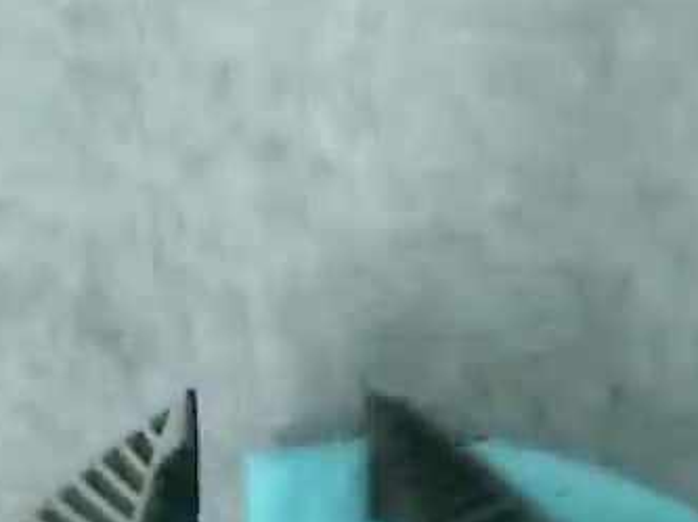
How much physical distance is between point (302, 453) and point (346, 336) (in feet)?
0.090

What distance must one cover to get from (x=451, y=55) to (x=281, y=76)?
0.040 metres

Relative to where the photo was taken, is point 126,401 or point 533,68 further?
point 533,68

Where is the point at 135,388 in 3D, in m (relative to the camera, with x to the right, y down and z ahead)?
(-0.045, 0.027, 0.198)

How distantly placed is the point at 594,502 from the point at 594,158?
0.079m

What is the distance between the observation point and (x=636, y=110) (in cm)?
22.4

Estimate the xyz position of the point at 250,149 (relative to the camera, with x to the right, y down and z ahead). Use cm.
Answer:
(-2.2, -2.5, 21.2)

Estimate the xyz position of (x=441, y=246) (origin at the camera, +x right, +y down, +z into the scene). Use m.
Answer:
(0.020, -0.003, 0.212)

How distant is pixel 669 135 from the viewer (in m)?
0.223

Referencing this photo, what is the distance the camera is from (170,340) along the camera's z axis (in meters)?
0.201

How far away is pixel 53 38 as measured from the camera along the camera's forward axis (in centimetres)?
21.4

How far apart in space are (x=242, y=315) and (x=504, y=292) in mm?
58

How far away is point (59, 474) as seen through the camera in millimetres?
193

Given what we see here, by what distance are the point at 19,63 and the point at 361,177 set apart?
0.082m

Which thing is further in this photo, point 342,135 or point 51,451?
point 342,135

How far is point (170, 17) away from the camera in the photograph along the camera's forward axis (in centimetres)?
21.8

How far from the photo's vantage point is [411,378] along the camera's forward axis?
0.205 m

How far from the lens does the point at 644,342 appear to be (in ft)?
0.695

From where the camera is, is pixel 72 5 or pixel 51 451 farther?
pixel 72 5

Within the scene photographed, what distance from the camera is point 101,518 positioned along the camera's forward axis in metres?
0.100
